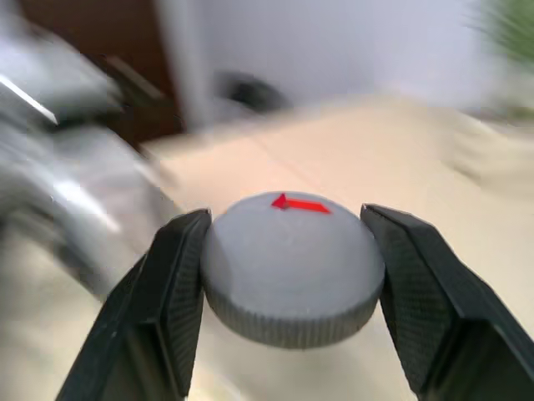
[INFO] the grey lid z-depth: 8 centimetres
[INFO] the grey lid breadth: 5 centimetres
